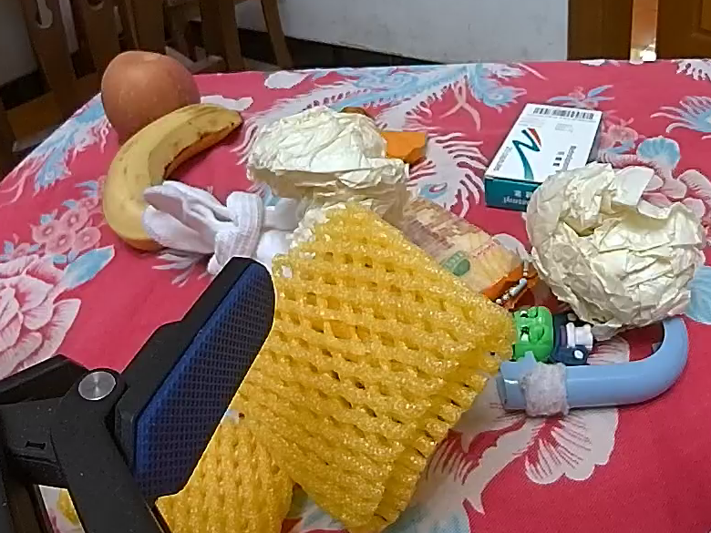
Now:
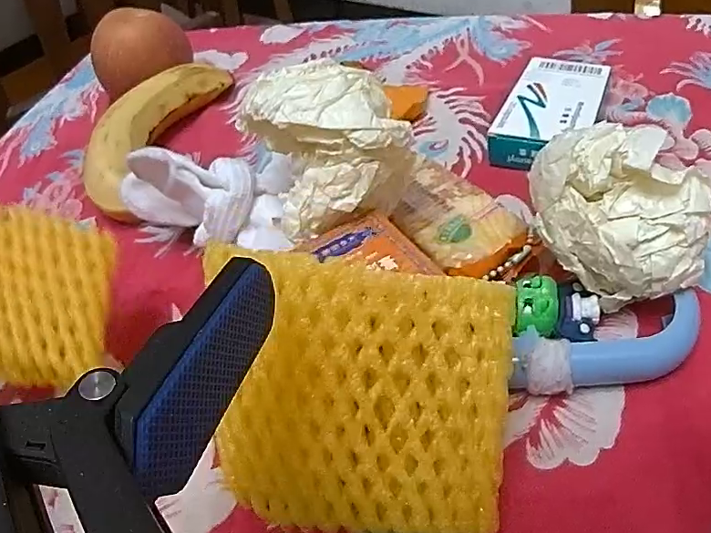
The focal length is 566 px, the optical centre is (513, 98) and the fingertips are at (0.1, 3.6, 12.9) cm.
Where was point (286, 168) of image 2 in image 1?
[291, 209]
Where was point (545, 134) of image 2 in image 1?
[539, 176]
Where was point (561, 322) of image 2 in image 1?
[557, 350]
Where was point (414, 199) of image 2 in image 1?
[416, 238]
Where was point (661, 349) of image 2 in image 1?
[651, 372]
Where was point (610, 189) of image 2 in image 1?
[600, 224]
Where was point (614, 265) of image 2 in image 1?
[605, 295]
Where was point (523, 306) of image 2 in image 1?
[521, 334]
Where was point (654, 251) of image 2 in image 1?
[643, 281]
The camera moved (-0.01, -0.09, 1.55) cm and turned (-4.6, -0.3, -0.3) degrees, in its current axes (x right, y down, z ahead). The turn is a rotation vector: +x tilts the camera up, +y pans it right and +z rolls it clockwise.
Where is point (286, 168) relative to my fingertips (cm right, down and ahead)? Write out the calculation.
In image 1: (291, 209)
Lens distortion: too large to triangulate
Depth ~ 22.0 cm
Right of the camera ~ -9.4 cm
Down from the camera ~ 2.9 cm
From the fingertips = (right, down, depth) - fingertips = (-9.4, 2.9, 22.0) - (0.1, 3.6, 12.9) = (-9.5, -0.7, 9.1) cm
Is that point where the fingertips would close? no
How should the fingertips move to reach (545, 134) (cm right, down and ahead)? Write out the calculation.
In image 1: (539, 176)
Lens distortion: small
With the camera's turn undone = (539, 176) rotated by (4.6, 0.3, 0.3) degrees = (541, 130)
Shift in x = 541 - 545 = -4 px, too small to triangulate
Depth ~ 27.0 cm
Right of the camera = (x - centre x) * depth / focal length = (545 - 513) * 27.0 / 566 = 1.5 cm
Down from the camera = (y - centre y) * depth / focal length = (134 - 98) * 27.0 / 566 = 1.7 cm
From the fingertips = (right, down, depth) - fingertips = (1.5, 1.7, 27.0) - (0.1, 3.6, 12.9) = (1.4, -1.9, 14.1) cm
Is that point where the fingertips would close? no
